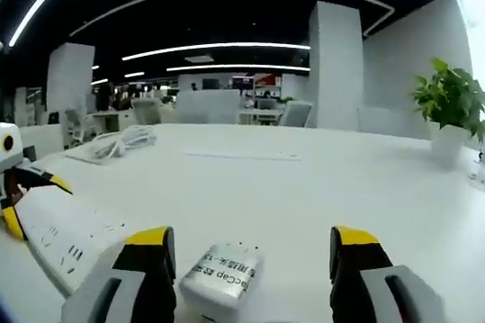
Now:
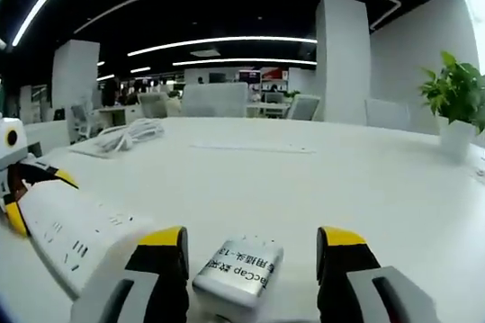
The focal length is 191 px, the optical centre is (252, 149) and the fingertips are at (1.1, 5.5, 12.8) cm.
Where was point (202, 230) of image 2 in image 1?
[190, 236]
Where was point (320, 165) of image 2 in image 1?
[310, 173]
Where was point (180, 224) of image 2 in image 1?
[167, 224]
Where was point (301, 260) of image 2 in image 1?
[282, 266]
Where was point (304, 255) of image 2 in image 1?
[285, 262]
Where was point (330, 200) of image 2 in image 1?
[319, 206]
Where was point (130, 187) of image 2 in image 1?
[122, 194]
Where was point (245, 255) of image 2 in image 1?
[228, 260]
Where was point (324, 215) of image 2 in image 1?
[316, 219]
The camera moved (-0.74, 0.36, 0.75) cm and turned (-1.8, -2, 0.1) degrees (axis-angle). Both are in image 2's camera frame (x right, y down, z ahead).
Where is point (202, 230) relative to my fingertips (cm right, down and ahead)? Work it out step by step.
Same point in image 1: (190, 236)
Lens distortion: too large to triangulate
Estimated depth ≈ 16.9 cm
Right of the camera ≈ -4.8 cm
Down from the camera ≈ 7.9 cm
From the fingertips = (right, down, depth) − fingertips = (-4.8, 7.9, 16.9) − (1.1, 5.5, 12.8) = (-5.9, 2.4, 4.1) cm
Would closing now pinch that exact spot? no
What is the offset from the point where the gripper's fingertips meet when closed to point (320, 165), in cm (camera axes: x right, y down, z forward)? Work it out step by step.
Same point in image 1: (310, 173)
Lens distortion: small
With the camera's turn undone = (310, 173) rotated by (1.8, 2, -0.1) degrees = (317, 167)
Disparity in x = 317 − 320 = -3 px, too small to triangulate
Estimated depth ≈ 35.5 cm
Right of the camera ≈ 13.3 cm
Down from the camera ≈ 3.2 cm
From the fingertips = (right, down, depth) − fingertips = (13.3, 3.2, 35.5) − (1.1, 5.5, 12.8) = (12.2, -2.3, 22.7) cm
Would closing now pinch that exact spot? no
